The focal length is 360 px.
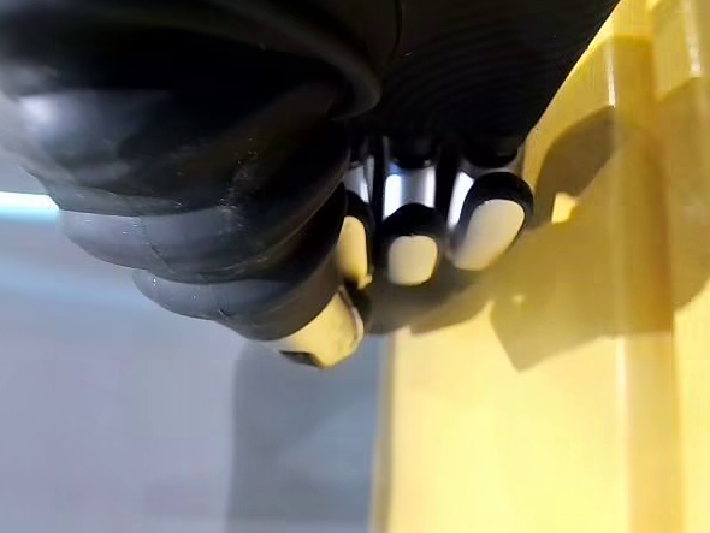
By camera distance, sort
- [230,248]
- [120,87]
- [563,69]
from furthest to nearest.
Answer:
1. [563,69]
2. [230,248]
3. [120,87]

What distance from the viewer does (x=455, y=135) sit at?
0.109 metres

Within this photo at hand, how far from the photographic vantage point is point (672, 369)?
125 millimetres

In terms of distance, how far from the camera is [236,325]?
0.083 meters

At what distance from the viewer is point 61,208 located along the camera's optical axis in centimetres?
6.9

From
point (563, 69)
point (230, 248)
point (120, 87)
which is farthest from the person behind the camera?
point (563, 69)

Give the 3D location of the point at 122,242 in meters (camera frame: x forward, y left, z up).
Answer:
(0.063, 0.041, 0.004)

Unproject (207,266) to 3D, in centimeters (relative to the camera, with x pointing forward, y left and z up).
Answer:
(6.6, 2.7, 0.0)

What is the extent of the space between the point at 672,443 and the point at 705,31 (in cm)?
13.8

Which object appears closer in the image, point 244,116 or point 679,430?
point 244,116

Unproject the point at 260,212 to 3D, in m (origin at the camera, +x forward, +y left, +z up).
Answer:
(0.061, 0.016, 0.009)

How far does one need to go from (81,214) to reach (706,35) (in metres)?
0.185

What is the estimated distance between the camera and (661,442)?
4.80 inches

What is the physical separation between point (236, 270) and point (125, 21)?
41mm

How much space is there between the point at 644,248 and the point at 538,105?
0.076 meters

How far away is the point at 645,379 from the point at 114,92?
6.54 inches

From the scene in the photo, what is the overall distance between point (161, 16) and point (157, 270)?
0.043 meters

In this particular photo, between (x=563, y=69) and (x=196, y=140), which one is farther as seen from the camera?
(x=563, y=69)

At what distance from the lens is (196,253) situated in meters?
0.063

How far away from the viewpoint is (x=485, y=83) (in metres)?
0.093

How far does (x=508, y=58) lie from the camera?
3.36 inches

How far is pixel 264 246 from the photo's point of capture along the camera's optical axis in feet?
0.213

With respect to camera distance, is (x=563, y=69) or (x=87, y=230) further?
(x=563, y=69)
